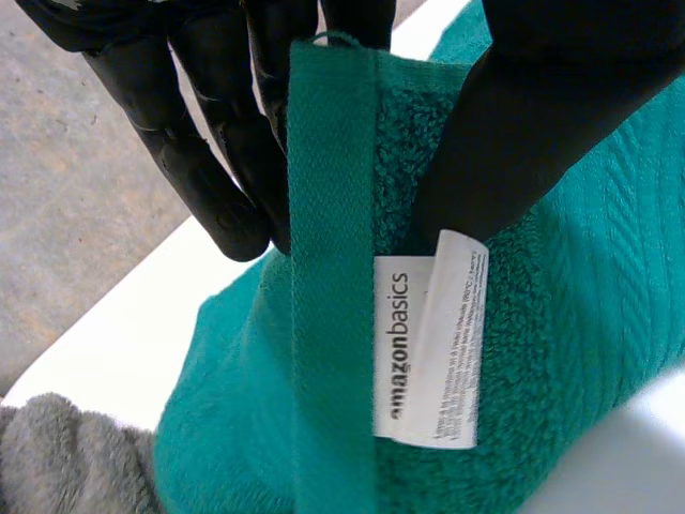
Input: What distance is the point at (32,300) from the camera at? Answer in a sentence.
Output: I'd estimate 500 millimeters.
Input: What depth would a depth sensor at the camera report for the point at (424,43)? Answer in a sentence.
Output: It's about 482 millimeters away.
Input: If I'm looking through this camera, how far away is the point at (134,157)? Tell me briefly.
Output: Estimated at 504 millimeters.
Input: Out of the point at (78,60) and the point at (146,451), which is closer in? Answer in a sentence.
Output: That would be the point at (146,451).
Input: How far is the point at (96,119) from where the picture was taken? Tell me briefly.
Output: Maybe 476 millimeters.
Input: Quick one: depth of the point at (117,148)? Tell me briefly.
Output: Depth: 493 millimeters.
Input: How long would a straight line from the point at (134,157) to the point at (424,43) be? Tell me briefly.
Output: Around 369 millimeters, point to point.
